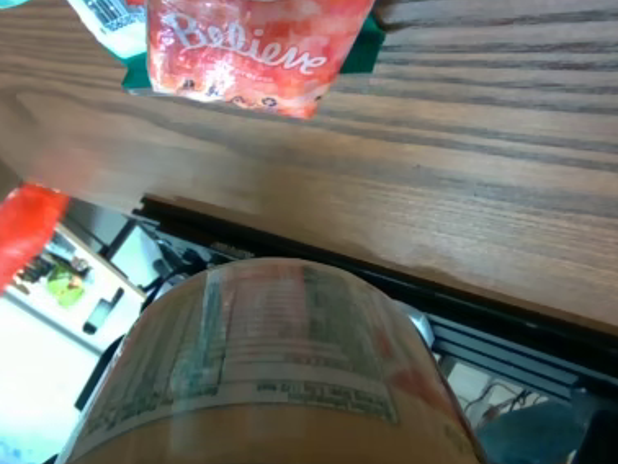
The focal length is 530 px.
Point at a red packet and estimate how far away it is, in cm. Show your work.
Position in the image: (247, 48)
Edges: (149, 54), (345, 54)
Size in the image = 345 - 149 = 196 px
Physical size ≈ 5.4 cm
Distance = focal length * physical size / size in the image = 530 * 5.4 / 196 = 14.6 cm
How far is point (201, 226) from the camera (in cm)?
42.1
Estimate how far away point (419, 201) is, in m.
0.232
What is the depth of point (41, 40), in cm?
31.1
